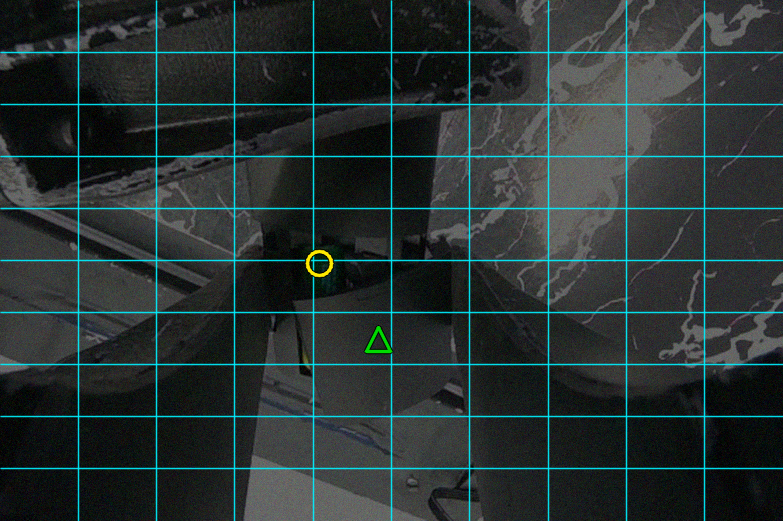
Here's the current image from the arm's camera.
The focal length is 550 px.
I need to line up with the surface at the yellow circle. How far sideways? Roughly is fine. 1 cm to the left.
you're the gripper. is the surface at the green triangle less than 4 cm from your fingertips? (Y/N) Y.
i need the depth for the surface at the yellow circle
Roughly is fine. 13 cm.
